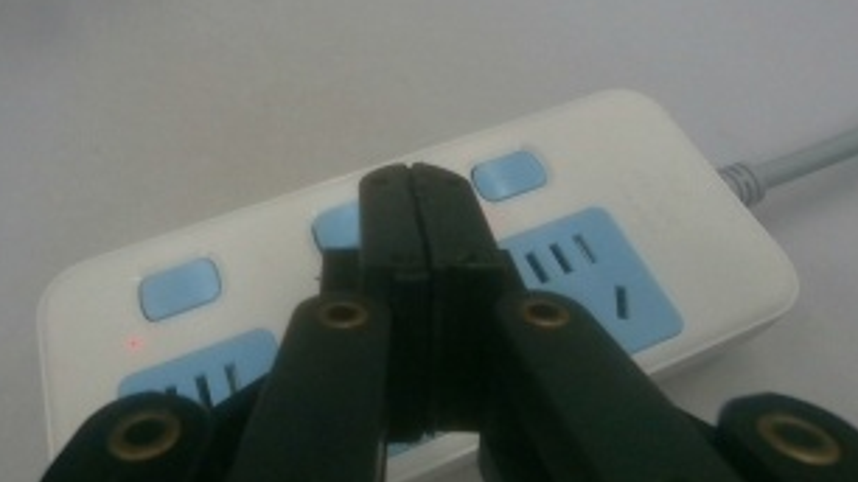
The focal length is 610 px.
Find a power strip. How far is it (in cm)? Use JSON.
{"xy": [626, 231], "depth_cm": 14.5}
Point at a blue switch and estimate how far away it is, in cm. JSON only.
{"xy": [180, 290], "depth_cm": 13.8}
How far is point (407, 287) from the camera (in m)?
0.08
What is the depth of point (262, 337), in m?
0.13
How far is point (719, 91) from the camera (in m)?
0.21
